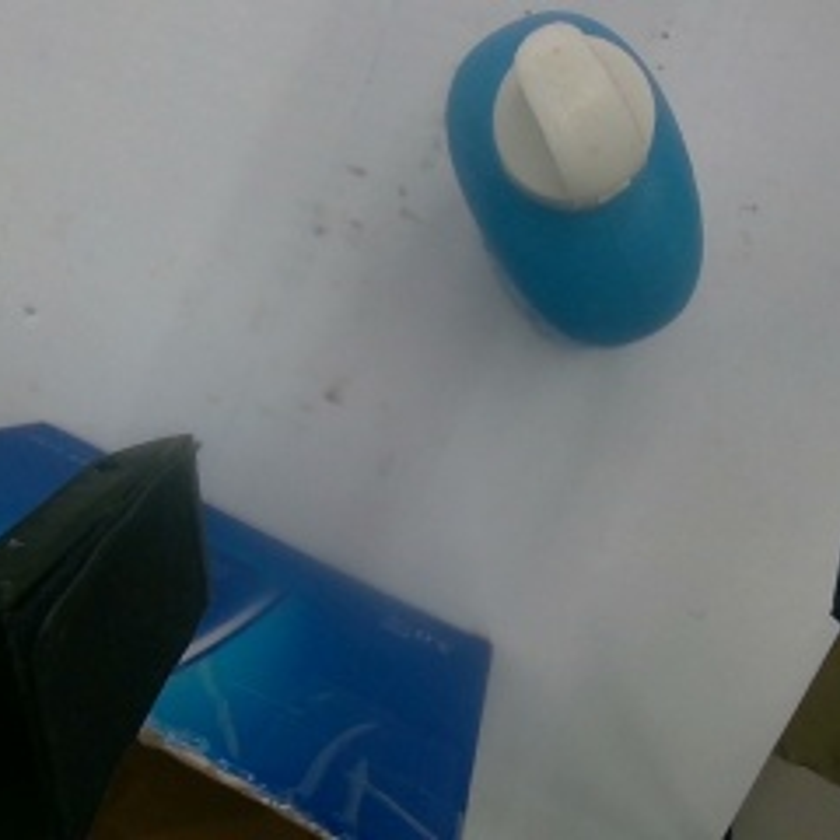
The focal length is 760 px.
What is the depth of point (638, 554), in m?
0.351
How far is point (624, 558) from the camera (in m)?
0.352
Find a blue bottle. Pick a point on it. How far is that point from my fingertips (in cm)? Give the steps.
Where the fingertips would meet: at (509, 471), depth: about 11.4 cm
Blue bottle: at (565, 134), depth: about 14.5 cm
Ahead = object depth - fingertip depth = 14.5 - 11.4 = 3.1 cm
Right of the fingertips: about 1.3 cm
Down from the fingertips: about -6.2 cm
Straight-line distance = sqrt(ahead^2 + right^2 + down^2) = sqrt(3.1^2 + 1.3^2 + (-6.2)^2) = 7.1 cm
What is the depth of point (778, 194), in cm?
32.8
